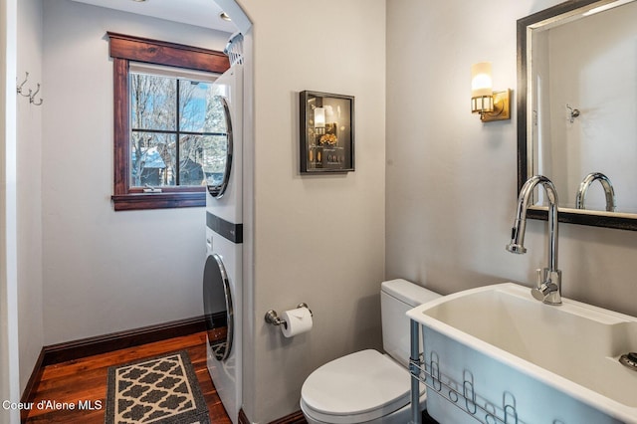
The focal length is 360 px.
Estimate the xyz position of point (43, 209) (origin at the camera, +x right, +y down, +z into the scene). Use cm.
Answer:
(-188, -2, 244)

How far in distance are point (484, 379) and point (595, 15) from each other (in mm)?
1205

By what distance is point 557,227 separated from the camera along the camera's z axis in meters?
1.17

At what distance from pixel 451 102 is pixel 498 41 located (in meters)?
0.29

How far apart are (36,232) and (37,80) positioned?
3.19 ft

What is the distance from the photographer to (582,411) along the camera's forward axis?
73cm

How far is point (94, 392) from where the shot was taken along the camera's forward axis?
219 cm

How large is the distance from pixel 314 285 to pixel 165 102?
2095 millimetres

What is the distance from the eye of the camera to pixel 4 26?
1.10 metres

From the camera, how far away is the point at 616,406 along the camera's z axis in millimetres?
679

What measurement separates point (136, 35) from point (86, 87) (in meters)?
0.54

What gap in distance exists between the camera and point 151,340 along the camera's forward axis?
2.82 metres

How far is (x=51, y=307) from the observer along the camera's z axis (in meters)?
2.50

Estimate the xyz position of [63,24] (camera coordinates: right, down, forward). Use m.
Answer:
(-1.75, -1.28, 2.45)

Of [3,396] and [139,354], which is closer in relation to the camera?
[3,396]

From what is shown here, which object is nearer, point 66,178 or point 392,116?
point 392,116

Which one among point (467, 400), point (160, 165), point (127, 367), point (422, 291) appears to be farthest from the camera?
point (160, 165)

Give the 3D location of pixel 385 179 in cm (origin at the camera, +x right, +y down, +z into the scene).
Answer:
(38, -18, 204)

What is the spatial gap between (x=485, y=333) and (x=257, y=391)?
106cm

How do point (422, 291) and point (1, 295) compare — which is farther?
point (422, 291)

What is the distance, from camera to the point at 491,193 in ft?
4.91

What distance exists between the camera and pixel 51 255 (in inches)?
97.7

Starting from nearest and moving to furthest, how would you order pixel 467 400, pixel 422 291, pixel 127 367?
pixel 467 400
pixel 422 291
pixel 127 367
